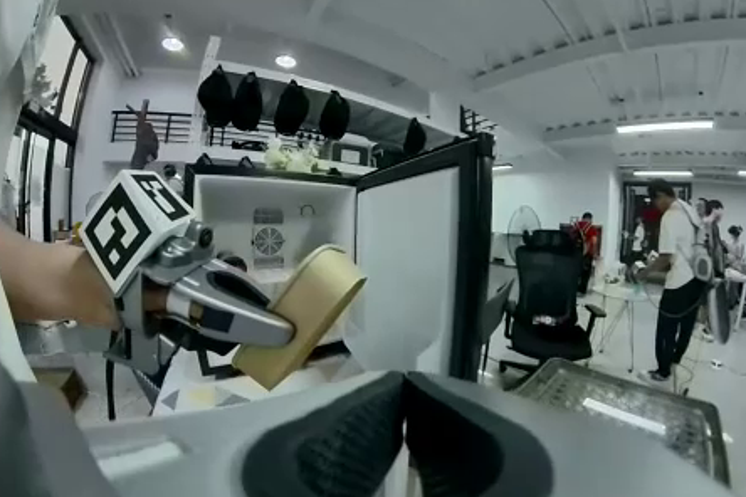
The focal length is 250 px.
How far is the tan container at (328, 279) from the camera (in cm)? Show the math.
Real size: about 5.2 cm
Opposite edges: (276, 298), (323, 334)
Size in the image = sqrt((323 - 276)^2 + (334 - 298)^2) = 59 px
Distance from the camera = focal length * real size / size in the image = 250 * 5.2 / 59 = 22.0 cm
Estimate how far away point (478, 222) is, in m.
0.300
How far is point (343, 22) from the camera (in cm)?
180.2
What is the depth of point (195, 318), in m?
0.159
